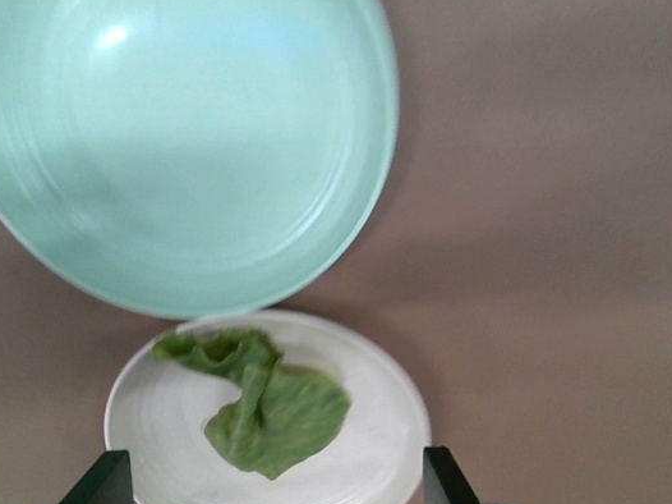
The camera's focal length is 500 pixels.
Work out how far pixel <67, 427> is from the camera's viewpoint. Measure in inches. Reply in plain English.
Looks like 12.4 inches.
Pixel <67, 427> from pixel <298, 188>, distance? Measure in inches. Reply in plain English.
Approximately 9.0 inches.
Where along the depth axis is pixel <668, 223>, counting from the camera? Measure in inches. Reply in plain English.
That's 10.7 inches.
What distance separates pixel <100, 60> from the camera? Measure in inches. Reply in plain English.
It's about 8.8 inches away.
What's the 3D distance pixel <668, 223> to pixel <173, 438>? Measure in inches. Reply in plain English.
The distance is about 12.3 inches.
Which lies at a shorter distance from the camera: pixel <67, 56> or pixel <173, 438>? Reply in plain English.
Pixel <67, 56> is closer to the camera.
